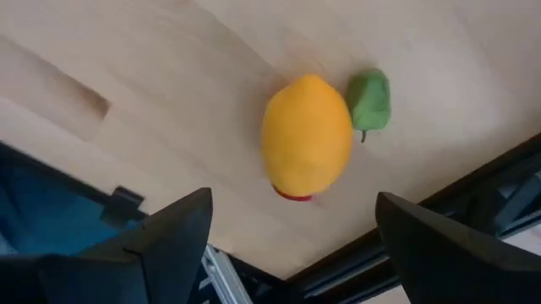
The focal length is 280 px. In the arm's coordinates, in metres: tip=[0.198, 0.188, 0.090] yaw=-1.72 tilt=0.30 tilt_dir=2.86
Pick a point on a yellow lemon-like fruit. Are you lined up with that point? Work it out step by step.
Yellow lemon-like fruit: at (307, 132)
Spot straight below the gripper: (295, 130)
Offset right in the picture ≈ 0.006 m
Offset up in the picture ≈ -0.001 m
Picture right, in the arm's axes = (cos(yaw), sin(yaw)) = (cos(-1.72), sin(-1.72)) = (-0.149, -0.989)
Picture up, in the arm's axes = (-sin(yaw), cos(yaw)) = (0.989, -0.149)
Move = offset right × picture right + offset up × picture up = 0.006 × (-0.149, -0.989) + (-0.001) × (0.989, -0.149) = (-0.002, -0.006) m
Goal = tip + move = (0.198, 0.188) + (-0.002, -0.006) = (0.196, 0.182) m
Distance to move = √((-0.002)² + (-0.006)²) = 0.006 m
Lined up (within 0.02 m)? 0.006 < 0.02, so yes
